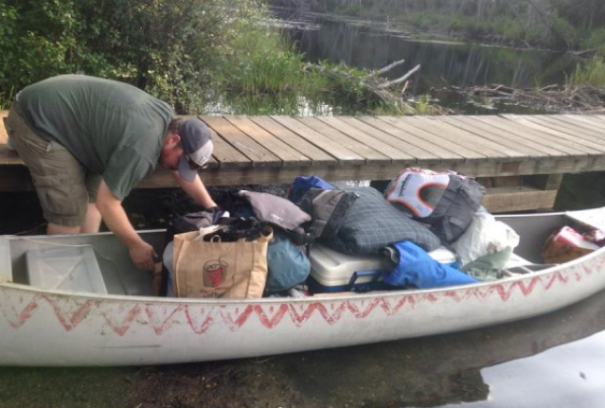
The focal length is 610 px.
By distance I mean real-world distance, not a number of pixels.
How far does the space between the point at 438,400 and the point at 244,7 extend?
5366 mm

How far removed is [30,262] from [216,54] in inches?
179

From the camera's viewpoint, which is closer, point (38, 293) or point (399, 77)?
point (38, 293)

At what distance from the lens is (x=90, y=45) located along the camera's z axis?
674 cm

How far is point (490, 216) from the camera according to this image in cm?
457

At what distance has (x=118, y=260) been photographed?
4132mm

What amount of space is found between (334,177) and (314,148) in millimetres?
391

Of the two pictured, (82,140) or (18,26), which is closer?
(82,140)

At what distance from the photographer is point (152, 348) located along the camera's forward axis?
347 cm

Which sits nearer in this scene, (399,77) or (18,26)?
(18,26)

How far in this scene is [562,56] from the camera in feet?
98.7

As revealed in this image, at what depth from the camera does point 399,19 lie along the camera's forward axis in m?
47.5

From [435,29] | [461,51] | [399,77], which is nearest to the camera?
[399,77]

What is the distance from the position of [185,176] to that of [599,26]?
36976mm

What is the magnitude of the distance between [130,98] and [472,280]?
2.54 meters

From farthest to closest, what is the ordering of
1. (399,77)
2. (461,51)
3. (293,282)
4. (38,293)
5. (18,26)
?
(461,51) → (399,77) → (18,26) → (293,282) → (38,293)

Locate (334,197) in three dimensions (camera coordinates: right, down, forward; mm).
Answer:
(214, -44, 4073)

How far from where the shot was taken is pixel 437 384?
13.2ft

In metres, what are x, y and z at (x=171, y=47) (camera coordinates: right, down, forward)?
(-1.52, -1.82, 7.11)

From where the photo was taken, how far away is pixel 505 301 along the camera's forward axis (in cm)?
438

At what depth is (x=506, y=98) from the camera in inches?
578

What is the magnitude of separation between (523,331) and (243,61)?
535 centimetres

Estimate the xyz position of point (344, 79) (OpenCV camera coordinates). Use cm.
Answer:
(80, -241, 1178)
